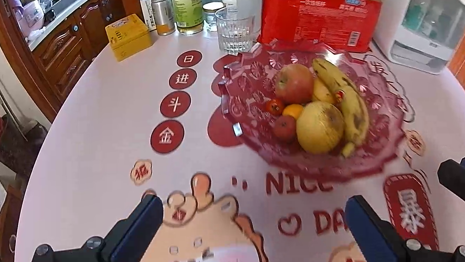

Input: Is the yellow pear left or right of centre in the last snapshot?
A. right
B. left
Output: A
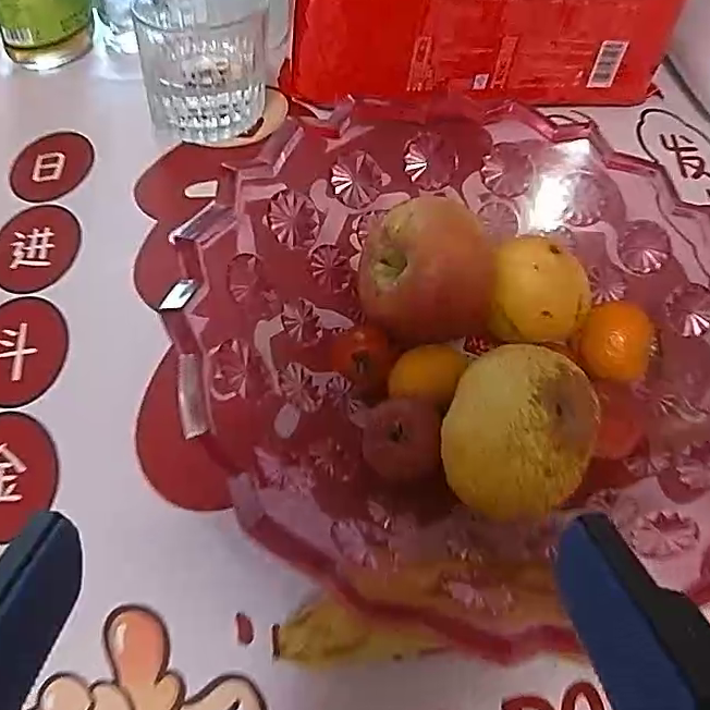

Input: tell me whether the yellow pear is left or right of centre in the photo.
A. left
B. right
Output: B
